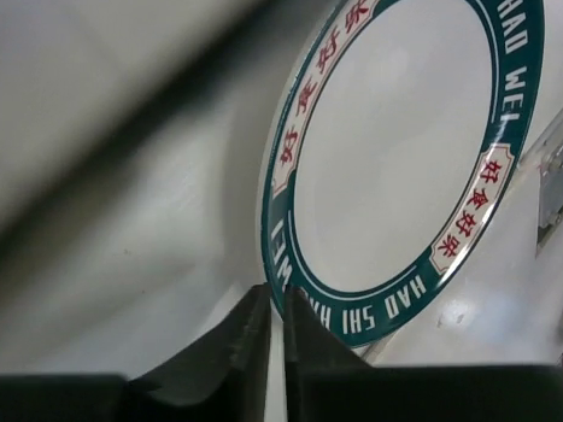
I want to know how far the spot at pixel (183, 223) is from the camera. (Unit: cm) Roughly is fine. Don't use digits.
Fifteen centimetres

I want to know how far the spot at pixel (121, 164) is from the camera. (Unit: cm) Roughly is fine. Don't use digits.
Thirteen centimetres

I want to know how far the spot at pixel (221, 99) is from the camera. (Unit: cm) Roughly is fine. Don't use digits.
Fourteen centimetres

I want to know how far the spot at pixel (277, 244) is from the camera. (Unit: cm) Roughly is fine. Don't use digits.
Sixteen centimetres

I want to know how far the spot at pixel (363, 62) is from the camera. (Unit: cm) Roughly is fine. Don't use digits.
Seventeen centimetres

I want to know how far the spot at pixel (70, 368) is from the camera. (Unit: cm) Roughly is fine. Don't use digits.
Fourteen centimetres

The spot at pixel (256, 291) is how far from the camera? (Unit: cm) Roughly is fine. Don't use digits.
Fourteen centimetres

